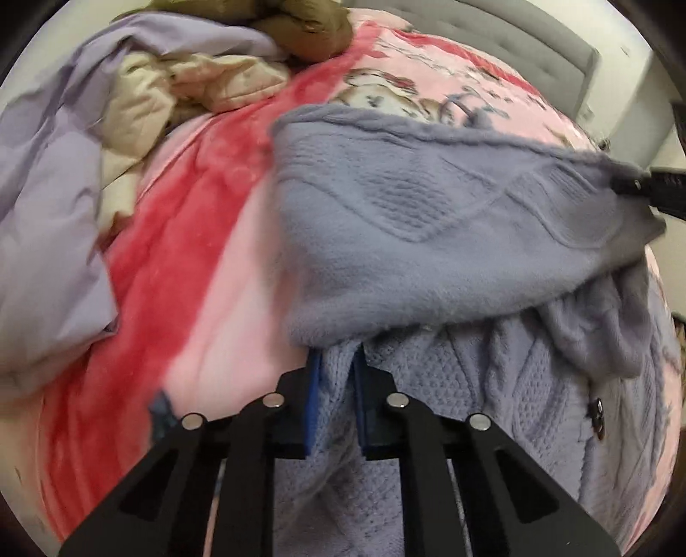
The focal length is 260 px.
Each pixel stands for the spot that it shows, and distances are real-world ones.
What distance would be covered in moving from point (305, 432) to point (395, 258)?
0.08 metres

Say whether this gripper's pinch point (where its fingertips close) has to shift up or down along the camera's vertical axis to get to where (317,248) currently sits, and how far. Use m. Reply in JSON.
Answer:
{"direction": "up", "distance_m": 0.052}

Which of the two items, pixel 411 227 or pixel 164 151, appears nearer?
pixel 411 227

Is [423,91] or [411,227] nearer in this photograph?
[411,227]

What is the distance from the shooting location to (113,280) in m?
0.14

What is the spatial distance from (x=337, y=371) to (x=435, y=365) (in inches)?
2.48

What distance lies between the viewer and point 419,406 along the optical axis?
0.07m

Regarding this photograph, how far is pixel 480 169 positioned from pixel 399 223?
91 mm

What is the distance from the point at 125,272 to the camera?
0.467 ft

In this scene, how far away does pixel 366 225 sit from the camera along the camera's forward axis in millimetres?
126

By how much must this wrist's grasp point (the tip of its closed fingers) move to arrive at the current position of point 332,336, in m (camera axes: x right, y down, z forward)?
(-0.003, -0.015, -0.024)

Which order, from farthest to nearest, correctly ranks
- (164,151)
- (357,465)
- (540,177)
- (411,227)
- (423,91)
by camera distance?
(423,91), (164,151), (540,177), (411,227), (357,465)

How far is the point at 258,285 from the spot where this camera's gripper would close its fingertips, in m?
0.06

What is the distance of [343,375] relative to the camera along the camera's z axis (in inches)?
4.06

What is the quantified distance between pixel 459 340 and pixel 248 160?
209mm

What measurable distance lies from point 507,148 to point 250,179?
0.22 meters

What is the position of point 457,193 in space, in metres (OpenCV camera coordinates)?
(0.071, -0.057, 0.142)

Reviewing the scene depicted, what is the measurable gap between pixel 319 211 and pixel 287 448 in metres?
0.10

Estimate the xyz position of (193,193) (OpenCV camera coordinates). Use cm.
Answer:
(-11.4, -7.3, 17.4)

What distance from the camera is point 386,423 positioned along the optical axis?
7.1cm

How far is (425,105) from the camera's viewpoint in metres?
0.32

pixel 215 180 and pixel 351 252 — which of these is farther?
pixel 215 180

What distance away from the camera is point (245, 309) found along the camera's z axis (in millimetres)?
145

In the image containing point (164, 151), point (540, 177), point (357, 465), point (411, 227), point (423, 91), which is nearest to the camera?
point (357, 465)

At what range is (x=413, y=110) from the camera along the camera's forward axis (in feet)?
0.98

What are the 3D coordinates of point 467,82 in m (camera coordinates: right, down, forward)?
(0.336, -0.542, 0.480)

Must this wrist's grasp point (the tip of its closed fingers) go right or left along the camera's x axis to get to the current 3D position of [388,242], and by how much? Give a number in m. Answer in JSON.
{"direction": "right", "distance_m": 0.023}
